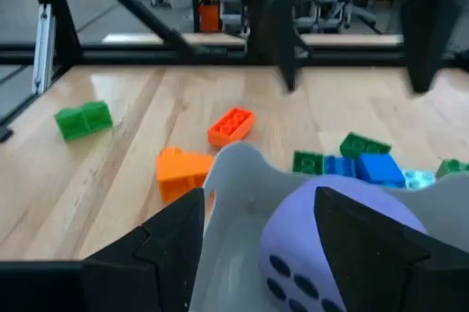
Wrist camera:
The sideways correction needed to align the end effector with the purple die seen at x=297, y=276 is twenty-seven millimetres right.
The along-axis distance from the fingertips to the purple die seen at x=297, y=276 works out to thirty-six millimetres.
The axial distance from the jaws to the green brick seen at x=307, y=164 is one hundred eighty-eight millimetres.
